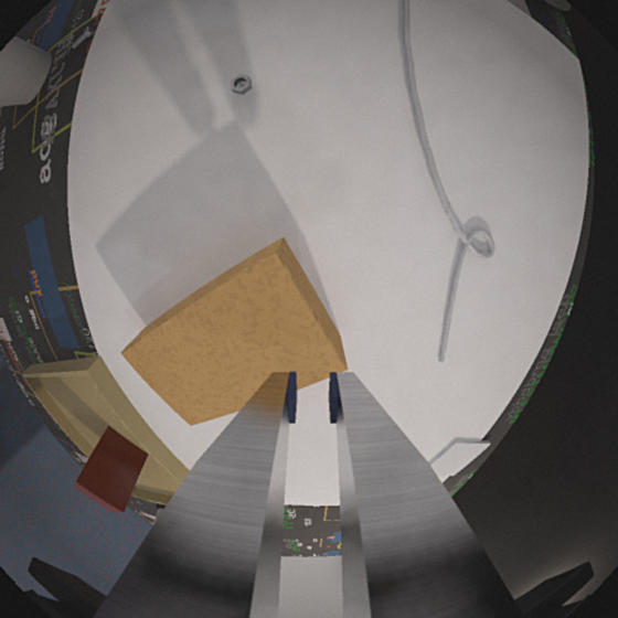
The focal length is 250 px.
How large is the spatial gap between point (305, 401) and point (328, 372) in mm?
66

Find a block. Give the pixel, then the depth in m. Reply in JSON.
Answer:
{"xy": [112, 471], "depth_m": 0.166}

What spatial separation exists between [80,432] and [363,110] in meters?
0.468

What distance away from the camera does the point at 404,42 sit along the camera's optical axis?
7.0cm

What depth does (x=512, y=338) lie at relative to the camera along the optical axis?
0.154m

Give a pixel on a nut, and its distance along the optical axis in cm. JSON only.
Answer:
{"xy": [240, 80], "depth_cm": 8.4}

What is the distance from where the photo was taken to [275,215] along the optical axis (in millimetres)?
119

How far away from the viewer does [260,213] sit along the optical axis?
11.8cm

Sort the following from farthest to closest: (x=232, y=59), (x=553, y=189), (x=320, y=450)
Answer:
(x=320, y=450), (x=553, y=189), (x=232, y=59)

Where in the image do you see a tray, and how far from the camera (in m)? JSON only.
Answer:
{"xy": [95, 416], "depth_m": 0.195}

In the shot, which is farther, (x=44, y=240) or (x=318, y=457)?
(x=318, y=457)

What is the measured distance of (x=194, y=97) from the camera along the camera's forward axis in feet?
0.287

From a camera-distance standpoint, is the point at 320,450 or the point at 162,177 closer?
the point at 162,177

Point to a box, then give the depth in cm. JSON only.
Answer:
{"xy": [238, 338], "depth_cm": 11.0}

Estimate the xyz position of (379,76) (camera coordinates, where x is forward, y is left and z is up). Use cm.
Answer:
(8.5, -3.6, 11.8)

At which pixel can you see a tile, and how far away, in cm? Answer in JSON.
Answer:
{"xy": [457, 456], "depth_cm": 22.1}

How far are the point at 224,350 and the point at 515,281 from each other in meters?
0.191

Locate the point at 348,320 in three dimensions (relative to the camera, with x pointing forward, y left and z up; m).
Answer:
(0.145, -0.023, -0.007)

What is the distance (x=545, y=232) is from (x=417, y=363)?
14.0 cm

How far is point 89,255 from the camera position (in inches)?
4.81

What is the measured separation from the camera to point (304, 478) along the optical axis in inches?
9.07

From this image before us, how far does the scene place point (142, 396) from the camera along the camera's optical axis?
17.7 centimetres
